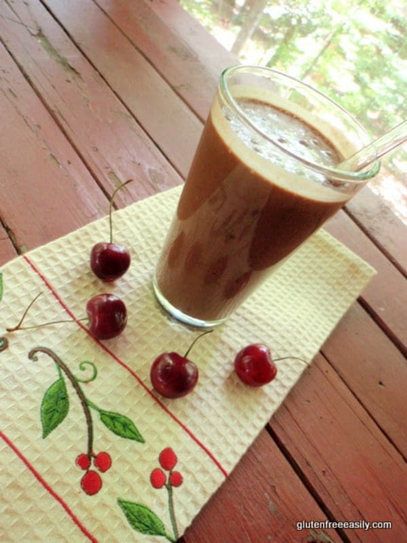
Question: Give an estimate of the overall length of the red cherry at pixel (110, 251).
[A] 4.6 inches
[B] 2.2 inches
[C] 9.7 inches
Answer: B

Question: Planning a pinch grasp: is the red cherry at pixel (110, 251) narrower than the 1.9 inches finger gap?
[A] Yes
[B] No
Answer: A

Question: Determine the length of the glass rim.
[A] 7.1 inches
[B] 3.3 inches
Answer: B

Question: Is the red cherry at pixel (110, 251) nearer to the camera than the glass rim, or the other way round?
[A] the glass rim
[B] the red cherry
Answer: A

